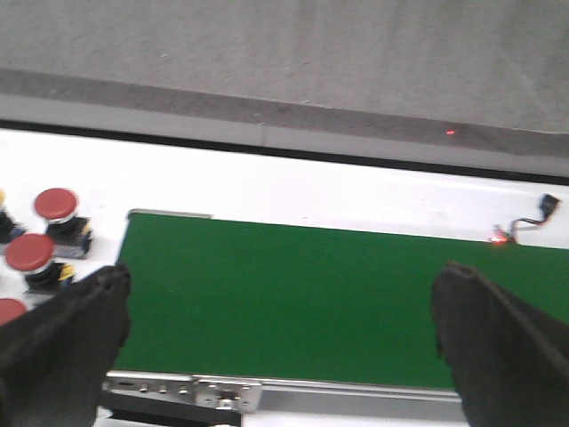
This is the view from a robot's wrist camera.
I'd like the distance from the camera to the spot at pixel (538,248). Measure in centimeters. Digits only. 44.7
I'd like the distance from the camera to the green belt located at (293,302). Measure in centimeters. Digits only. 37.4
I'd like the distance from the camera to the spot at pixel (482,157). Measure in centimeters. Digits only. 60.6
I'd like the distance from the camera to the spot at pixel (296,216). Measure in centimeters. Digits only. 52.8
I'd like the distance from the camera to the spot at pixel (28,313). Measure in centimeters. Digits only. 7.3
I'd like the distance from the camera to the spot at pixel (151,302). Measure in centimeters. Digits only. 35.8
